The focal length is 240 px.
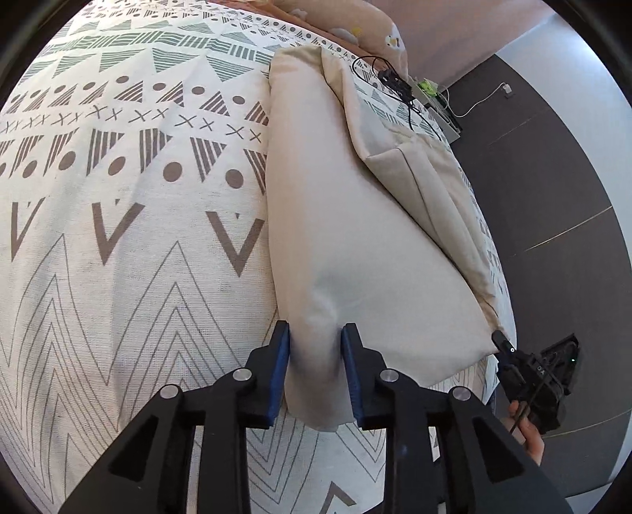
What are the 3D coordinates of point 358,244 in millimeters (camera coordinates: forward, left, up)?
(150, -28, 16)

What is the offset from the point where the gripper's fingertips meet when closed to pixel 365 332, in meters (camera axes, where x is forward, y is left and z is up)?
(0.007, -0.031, -0.002)

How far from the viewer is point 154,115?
0.436 ft

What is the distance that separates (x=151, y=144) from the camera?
12.6 centimetres

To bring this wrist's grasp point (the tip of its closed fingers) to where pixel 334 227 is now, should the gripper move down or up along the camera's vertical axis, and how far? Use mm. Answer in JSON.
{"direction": "up", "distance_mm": 60}

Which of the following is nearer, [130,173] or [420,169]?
[130,173]

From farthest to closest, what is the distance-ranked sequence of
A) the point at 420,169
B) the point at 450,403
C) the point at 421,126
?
the point at 421,126 → the point at 420,169 → the point at 450,403

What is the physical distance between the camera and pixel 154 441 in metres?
0.043

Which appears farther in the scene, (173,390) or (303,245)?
(303,245)

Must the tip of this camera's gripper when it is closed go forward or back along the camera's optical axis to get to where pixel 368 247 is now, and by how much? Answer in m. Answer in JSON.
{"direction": "forward", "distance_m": 0.025}

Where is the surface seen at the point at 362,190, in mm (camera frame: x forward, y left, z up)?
(168, -36, 57)

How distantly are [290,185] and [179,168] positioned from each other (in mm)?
76

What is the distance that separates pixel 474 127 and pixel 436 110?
0.318m

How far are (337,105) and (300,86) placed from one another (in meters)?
0.042

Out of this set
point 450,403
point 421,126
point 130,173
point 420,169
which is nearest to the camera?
point 450,403

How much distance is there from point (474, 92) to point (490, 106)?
167 mm

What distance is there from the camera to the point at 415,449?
0.045 metres

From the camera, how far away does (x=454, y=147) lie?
1251mm

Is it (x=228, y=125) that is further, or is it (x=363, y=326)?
(x=228, y=125)

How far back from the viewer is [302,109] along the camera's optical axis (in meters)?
0.173

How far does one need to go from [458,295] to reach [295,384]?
0.175 meters

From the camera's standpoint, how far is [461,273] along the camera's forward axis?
8.62 inches

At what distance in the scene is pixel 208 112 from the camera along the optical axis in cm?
16.4

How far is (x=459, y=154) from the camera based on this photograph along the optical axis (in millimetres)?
1224

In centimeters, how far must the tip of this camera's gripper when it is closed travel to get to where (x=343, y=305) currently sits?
2.3

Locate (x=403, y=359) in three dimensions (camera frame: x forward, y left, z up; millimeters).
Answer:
(146, -60, -59)

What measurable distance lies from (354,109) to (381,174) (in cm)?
7.4
